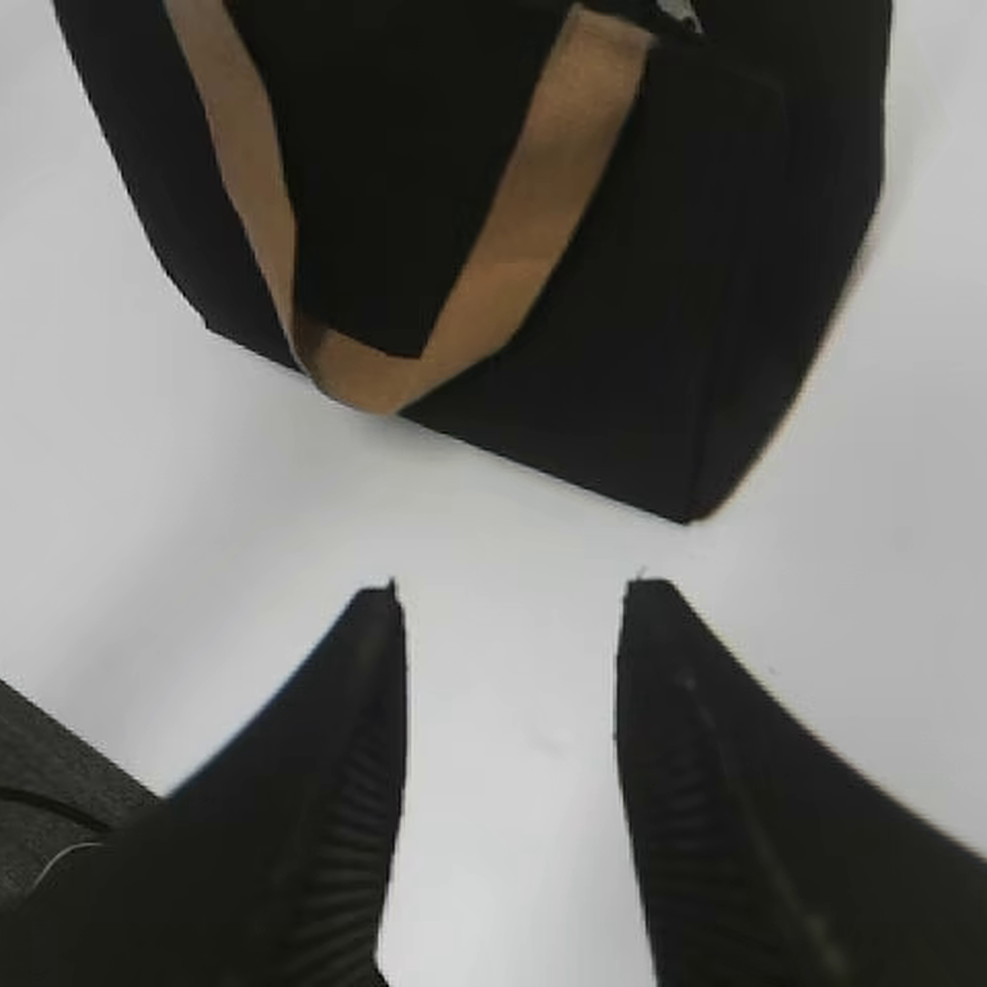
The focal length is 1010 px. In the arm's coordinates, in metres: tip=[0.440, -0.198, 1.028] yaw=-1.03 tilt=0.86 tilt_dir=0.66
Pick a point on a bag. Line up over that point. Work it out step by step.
Bag: at (539, 227)
Going straight down, the gripper lands at: (603, 826)
Error right in the image: about -0.005 m
Error up in the image: about 0.157 m
Image right, in the arm's axes = (cos(yaw), sin(yaw)) = (cos(-1.03), sin(-1.03)) = (0.515, -0.857)
Image up, in the arm's axes = (-sin(yaw), cos(yaw)) = (0.857, 0.515)
Move = error right * image right + error up * image up = -0.005 * (0.515, -0.857) + 0.157 * (0.857, 0.515) = (0.132, 0.085) m
Goal = tip + move = (0.440, -0.198) + (0.132, 0.085) = (0.572, -0.113) m
Distance to move = sqrt(0.132^2 + 0.085^2) = 0.157 m
Lined up to begin with (within 0.02 m)? 0.157 >= 0.02, so no
